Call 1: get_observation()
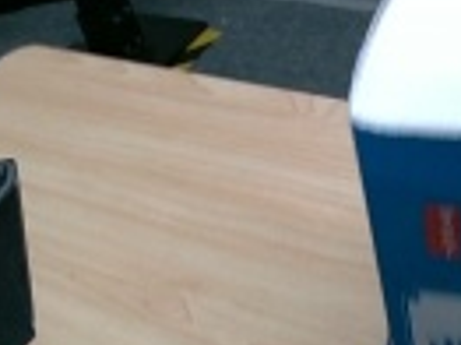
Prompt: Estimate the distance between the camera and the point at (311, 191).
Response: 0.448 m

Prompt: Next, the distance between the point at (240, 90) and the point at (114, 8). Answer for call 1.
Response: 1.186 m

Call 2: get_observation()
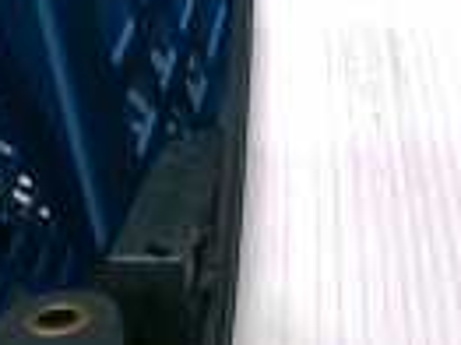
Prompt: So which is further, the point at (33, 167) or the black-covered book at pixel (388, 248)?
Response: the point at (33, 167)

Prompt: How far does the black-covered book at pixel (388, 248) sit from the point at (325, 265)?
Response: 0.007 m

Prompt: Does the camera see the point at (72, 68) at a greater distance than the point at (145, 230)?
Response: yes

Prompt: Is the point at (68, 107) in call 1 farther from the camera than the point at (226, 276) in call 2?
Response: yes

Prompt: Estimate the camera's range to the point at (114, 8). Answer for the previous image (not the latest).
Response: 1.660 m

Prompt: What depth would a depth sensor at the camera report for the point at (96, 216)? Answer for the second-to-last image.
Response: 0.481 m

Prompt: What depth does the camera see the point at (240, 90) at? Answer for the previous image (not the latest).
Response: 0.540 m

